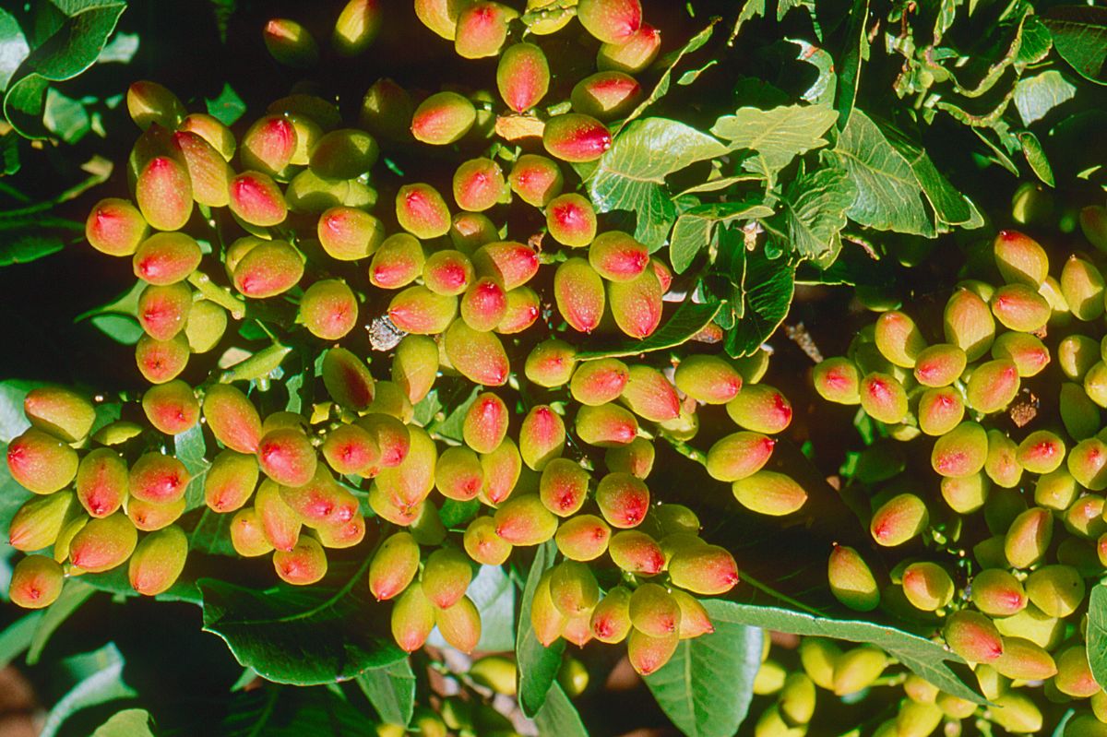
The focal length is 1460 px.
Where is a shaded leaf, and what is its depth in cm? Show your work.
Location: (301, 626)
Edge pixels: (204, 618), (405, 655)
Apparent span = sqrt((405 - 204)^2 + (655 - 618)^2) = 204 px
Actual span: about 6.0 cm
Depth = focal length * actual span / apparent span = 1460 * 6.0 / 204 = 42.9 cm
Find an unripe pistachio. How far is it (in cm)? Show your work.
Location: (769, 493)
Edge pixels: (731, 488), (806, 498)
Apparent span = sqrt((806 - 731)^2 + (498 - 488)^2) = 76 px
Actual span: about 2.2 cm
Depth = focal length * actual span / apparent span = 1460 * 2.2 / 76 = 42.3 cm
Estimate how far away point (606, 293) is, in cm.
40.5
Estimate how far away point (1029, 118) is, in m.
0.452
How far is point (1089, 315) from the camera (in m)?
0.419
